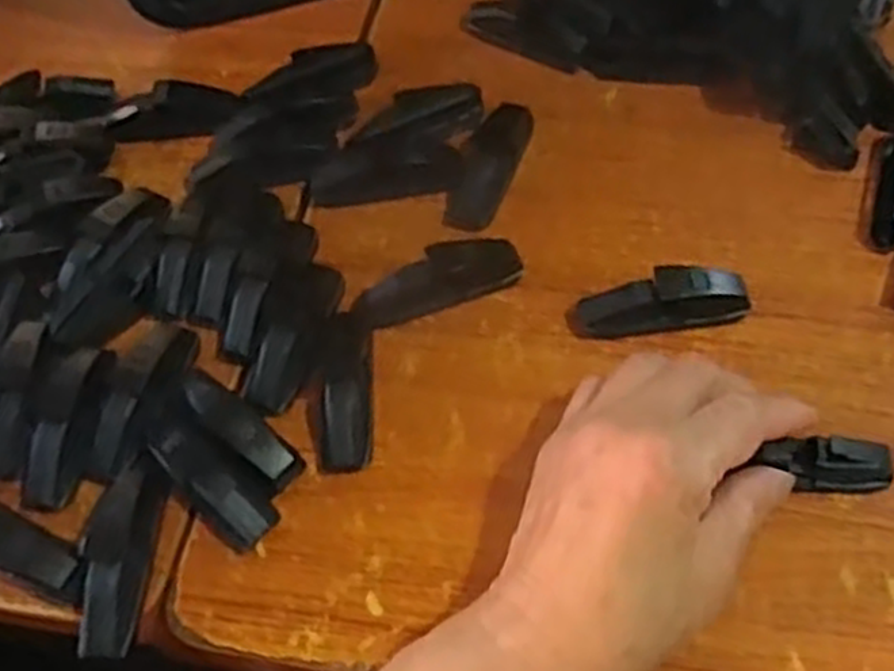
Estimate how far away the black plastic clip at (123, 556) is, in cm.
38.1
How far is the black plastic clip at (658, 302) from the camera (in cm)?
42.8
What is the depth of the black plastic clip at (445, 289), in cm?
43.9
